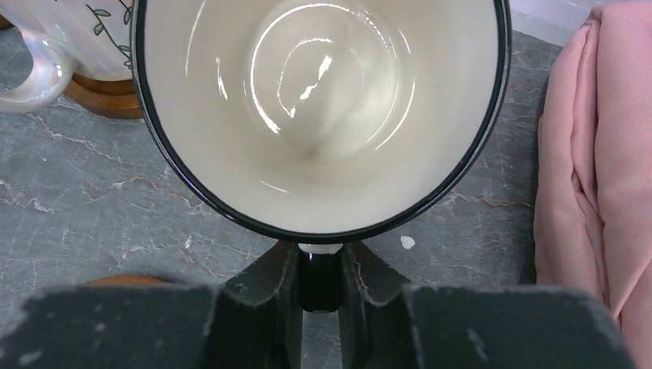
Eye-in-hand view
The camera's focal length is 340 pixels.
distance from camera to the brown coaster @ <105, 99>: 18.7 centimeters
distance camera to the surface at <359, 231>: 8.9 centimeters
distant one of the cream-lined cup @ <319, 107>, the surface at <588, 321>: the cream-lined cup @ <319, 107>
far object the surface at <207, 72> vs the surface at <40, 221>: the surface at <40, 221>
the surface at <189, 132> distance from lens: 9.5 centimeters
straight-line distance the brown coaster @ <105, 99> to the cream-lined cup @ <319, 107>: 14.2 centimeters
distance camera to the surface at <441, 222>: 17.0 centimeters
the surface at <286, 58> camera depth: 11.5 centimeters
